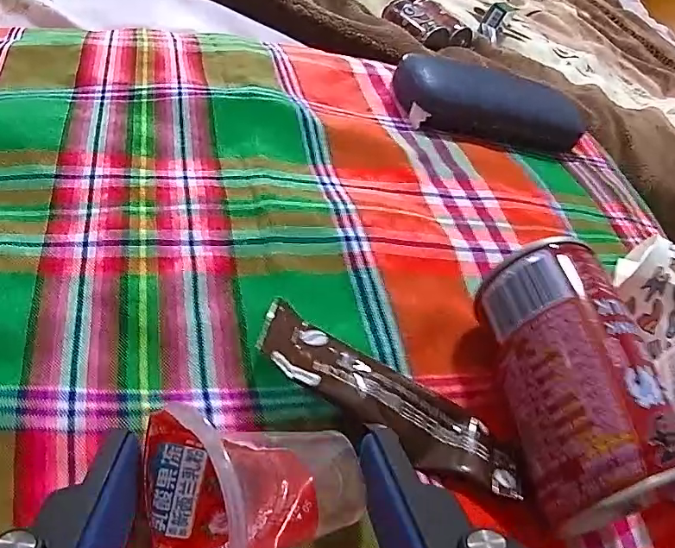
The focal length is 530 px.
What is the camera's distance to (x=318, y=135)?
0.242 metres

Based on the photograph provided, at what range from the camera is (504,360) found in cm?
16.0

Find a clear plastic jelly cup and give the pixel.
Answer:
[250, 498]

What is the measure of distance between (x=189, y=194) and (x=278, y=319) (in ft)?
0.236

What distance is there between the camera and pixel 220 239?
0.180 m

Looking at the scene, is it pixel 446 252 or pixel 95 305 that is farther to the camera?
pixel 446 252

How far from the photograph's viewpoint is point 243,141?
22.4 centimetres

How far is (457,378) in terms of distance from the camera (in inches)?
6.81

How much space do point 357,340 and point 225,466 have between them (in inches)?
3.26

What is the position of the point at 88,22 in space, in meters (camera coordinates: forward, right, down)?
(0.390, -0.208, -0.225)

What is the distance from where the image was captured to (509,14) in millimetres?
710

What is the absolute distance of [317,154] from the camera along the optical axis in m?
0.234

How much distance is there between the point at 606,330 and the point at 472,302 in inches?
2.56

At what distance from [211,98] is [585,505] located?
0.730 ft

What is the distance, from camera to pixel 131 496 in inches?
3.87

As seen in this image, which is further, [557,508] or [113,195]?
[113,195]

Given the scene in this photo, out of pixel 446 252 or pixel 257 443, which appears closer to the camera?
pixel 257 443

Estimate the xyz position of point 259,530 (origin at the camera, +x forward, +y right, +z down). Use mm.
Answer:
(92, -14, 49)
